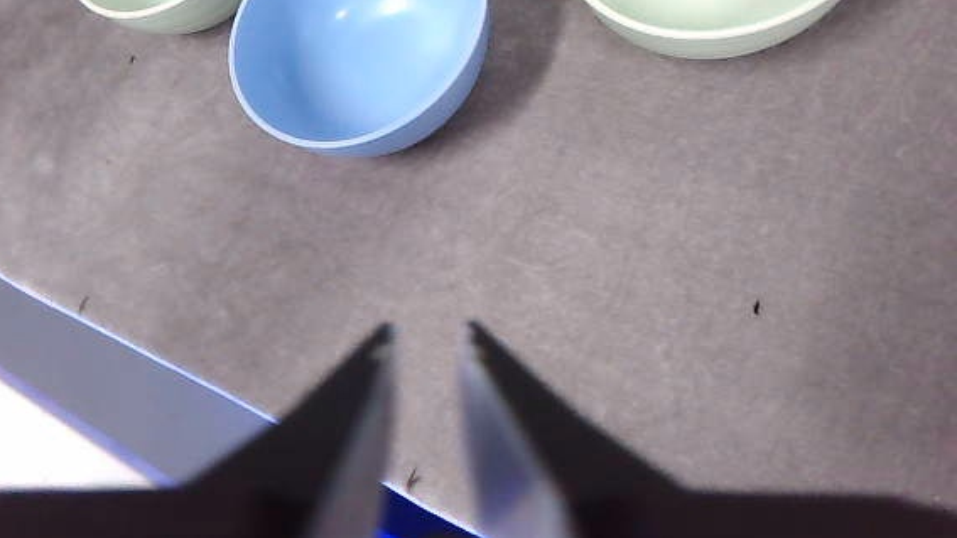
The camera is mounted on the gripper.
1. What's the approach distance from the fingertips to the blue bowl seen at (x=358, y=31) (mm)? Tell me briefly.
About 318 mm.
2. For alignment with the blue bowl seen at (x=358, y=31), what lateral step should the arm take (mm)? Tell me briefly.
Something like 40 mm left.
3. Using the camera on my hand, how far up or down is the blue bowl seen at (x=358, y=31) from where I point (mm)? Tell me briefly.
A correction of 4 mm up.
